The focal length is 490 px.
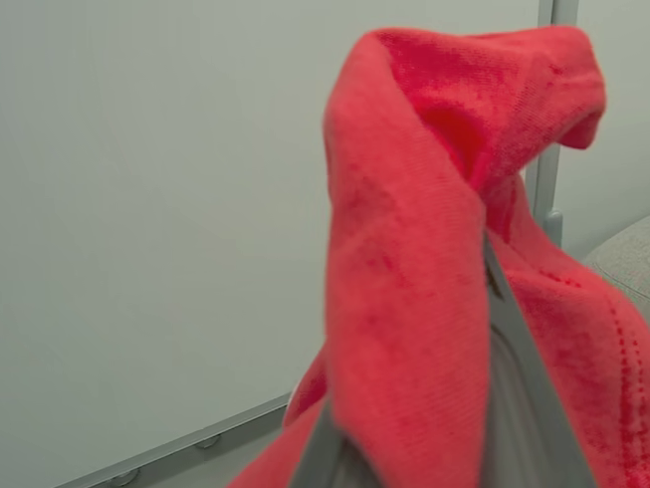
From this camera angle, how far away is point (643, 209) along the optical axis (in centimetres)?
93.6

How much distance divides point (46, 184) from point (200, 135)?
0.481 ft

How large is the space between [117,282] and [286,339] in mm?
229

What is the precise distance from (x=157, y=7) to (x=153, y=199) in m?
0.194

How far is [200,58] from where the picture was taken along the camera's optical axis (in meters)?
0.509

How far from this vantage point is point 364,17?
1.801ft

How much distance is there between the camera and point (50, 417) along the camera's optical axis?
624mm

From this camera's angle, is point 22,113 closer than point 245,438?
Yes

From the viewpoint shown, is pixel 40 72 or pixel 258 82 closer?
pixel 40 72

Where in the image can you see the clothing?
(427, 235)

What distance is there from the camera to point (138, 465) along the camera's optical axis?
70.5 cm

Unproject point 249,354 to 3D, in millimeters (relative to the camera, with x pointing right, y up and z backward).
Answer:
(-95, -144, -693)

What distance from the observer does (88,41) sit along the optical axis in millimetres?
468

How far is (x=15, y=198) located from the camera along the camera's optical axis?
0.510 m

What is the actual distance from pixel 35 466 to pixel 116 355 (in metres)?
0.161

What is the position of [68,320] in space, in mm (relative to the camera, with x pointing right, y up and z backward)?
(-266, -78, -582)

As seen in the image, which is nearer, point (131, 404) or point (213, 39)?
point (213, 39)

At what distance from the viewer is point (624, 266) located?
489 mm
